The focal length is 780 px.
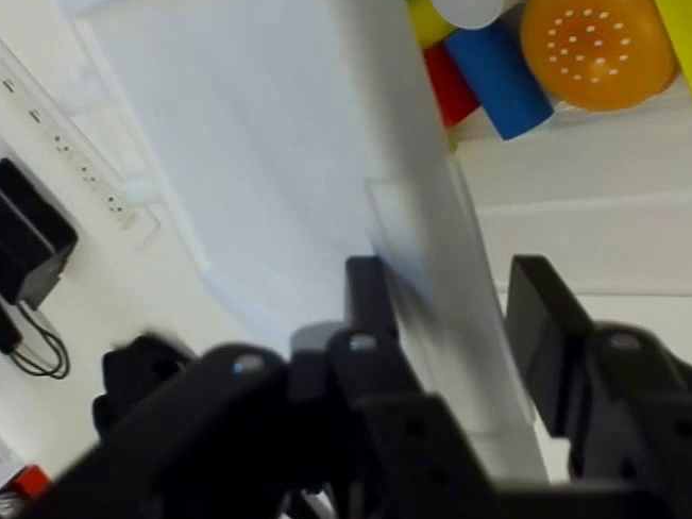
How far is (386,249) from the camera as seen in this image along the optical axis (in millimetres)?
169

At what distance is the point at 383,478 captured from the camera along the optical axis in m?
0.091

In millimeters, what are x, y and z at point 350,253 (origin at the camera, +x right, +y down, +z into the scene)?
(1, -1, 187)

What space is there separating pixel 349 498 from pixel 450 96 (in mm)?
292

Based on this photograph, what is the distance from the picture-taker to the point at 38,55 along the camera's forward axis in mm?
677

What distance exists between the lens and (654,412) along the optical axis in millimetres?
104

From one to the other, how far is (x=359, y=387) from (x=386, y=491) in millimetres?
27

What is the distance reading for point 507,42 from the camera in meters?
0.354

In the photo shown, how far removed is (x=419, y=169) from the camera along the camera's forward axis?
0.155 m

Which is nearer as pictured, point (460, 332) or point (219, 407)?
point (219, 407)

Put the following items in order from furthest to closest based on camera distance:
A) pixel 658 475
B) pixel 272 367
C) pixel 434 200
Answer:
pixel 434 200 > pixel 272 367 > pixel 658 475

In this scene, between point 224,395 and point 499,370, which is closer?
point 224,395

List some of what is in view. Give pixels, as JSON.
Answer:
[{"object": "lid", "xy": [254, 90]}]

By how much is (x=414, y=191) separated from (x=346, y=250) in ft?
0.124

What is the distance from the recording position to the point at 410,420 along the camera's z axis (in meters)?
0.100

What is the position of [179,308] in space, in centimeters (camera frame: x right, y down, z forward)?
(-16.9, 5.0, 78.2)

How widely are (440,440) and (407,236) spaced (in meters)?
0.069

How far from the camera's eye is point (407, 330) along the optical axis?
0.582ft
